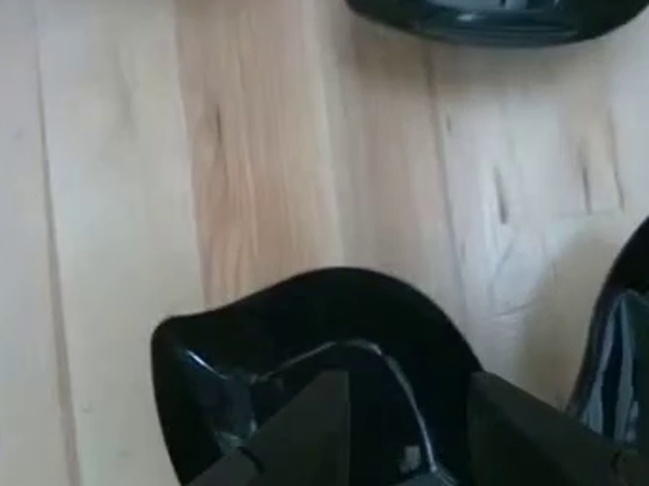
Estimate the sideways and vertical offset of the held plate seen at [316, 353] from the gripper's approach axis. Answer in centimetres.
Left by 2.0 cm and down by 2.0 cm
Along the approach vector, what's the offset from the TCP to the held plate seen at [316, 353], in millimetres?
58 mm
